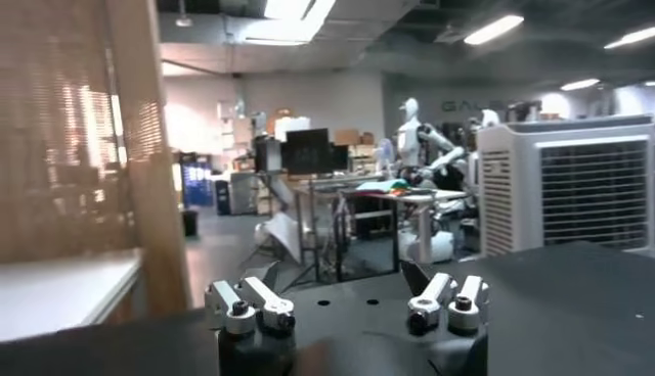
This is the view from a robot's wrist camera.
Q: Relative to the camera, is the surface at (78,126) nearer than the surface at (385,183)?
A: Yes.
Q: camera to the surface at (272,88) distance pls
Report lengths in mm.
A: 7078
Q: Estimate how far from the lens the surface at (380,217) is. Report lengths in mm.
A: 4347
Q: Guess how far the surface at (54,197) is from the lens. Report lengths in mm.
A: 1173
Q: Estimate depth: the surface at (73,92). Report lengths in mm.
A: 1176
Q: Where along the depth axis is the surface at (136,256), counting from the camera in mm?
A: 1055
